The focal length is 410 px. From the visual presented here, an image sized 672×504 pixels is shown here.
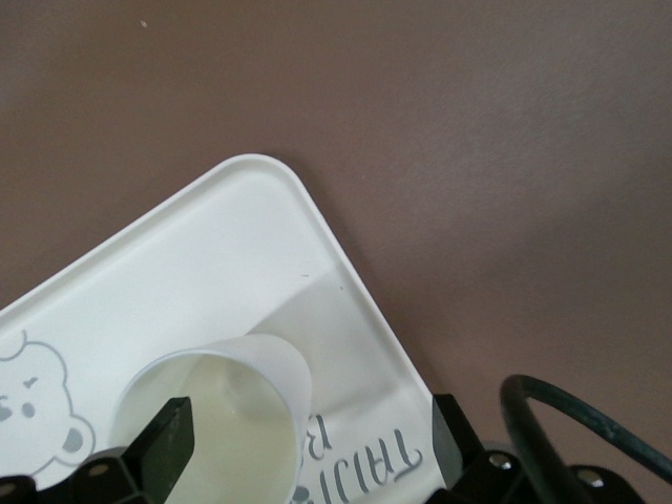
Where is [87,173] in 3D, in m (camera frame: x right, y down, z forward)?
(-0.154, -0.049, 0.247)

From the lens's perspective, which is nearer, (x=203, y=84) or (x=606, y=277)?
(x=606, y=277)

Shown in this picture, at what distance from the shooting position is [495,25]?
0.730 feet

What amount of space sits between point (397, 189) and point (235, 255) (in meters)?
0.100

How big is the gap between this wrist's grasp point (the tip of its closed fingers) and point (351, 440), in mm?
81

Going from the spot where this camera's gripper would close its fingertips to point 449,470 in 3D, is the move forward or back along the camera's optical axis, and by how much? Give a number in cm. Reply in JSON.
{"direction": "back", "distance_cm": 4.0}

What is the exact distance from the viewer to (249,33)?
9.34 inches

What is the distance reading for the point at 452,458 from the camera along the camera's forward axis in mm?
122

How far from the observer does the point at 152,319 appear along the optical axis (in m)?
0.242

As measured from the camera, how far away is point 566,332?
0.218 m

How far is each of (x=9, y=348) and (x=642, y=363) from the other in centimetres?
36.9

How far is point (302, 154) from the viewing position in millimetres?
234

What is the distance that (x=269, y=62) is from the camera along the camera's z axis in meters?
0.236

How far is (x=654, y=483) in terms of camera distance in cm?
21.3

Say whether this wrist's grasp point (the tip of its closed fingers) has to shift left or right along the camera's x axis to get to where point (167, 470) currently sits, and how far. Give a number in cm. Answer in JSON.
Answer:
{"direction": "left", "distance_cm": 4.3}

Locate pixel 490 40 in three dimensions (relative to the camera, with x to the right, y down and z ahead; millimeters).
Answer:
(84, -118, 223)

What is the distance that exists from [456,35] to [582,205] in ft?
0.382

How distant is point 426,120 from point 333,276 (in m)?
0.102

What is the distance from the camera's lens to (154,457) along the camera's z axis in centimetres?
11.9

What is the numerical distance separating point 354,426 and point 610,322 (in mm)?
150

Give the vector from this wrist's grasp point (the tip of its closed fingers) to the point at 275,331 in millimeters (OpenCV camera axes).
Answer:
(-25, -15, 69)

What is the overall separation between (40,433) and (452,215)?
0.930 ft

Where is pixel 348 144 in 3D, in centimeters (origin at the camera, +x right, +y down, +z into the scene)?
(0.5, -6.2, 23.1)
